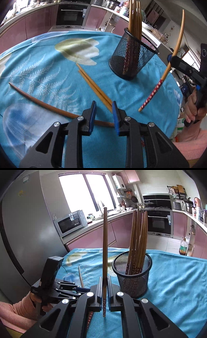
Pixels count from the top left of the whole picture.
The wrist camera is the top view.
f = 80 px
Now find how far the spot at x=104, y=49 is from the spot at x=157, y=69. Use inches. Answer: That's roughly 9.8 in.
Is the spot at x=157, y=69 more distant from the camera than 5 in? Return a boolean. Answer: True
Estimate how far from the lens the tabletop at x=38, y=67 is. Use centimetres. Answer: I'd say 11.7 cm.
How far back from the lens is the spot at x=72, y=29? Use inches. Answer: 64.8 in, roughly.
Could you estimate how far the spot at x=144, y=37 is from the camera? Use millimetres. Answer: That's 161 mm.
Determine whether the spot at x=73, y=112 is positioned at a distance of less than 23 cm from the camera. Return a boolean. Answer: True
